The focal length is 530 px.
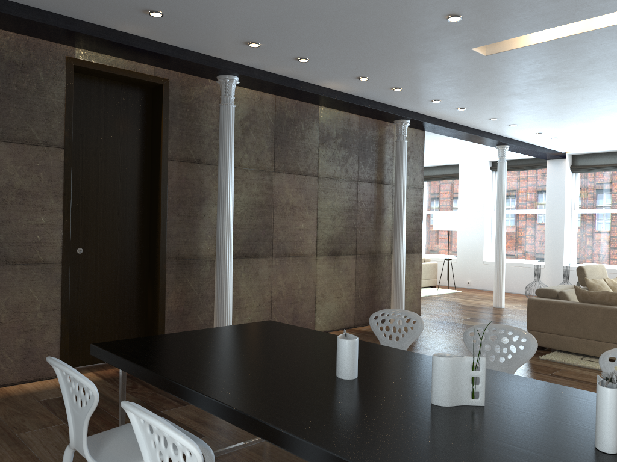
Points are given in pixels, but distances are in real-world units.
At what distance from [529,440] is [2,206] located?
4.25 m

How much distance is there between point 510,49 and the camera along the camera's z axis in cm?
481

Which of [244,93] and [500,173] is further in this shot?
[500,173]

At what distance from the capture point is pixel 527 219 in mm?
11918

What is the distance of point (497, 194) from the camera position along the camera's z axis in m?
9.56

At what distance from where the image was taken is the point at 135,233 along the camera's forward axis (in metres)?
5.37

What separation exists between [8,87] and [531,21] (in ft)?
13.8

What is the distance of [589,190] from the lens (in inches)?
434

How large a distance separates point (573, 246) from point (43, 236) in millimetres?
10250

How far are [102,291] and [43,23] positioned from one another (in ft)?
7.93

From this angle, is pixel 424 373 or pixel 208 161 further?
pixel 208 161

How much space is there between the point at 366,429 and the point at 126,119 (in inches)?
176

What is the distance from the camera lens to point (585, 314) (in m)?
5.77

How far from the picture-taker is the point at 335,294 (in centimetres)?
702

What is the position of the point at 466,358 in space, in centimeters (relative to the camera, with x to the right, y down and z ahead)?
(57, 46, 192)

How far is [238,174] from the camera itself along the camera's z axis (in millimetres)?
5921

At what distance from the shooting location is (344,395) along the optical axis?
6.57 ft

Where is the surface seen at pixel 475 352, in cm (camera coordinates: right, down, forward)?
(95, 69, 303)

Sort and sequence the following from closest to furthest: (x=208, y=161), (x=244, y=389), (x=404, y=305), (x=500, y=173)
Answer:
(x=244, y=389)
(x=208, y=161)
(x=404, y=305)
(x=500, y=173)

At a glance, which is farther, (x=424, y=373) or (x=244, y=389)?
(x=424, y=373)

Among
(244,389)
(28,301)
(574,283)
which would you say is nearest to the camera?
(244,389)

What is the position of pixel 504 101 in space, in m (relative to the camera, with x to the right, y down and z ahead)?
(2.45, -1.63, 6.70)

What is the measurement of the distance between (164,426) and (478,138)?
828 cm
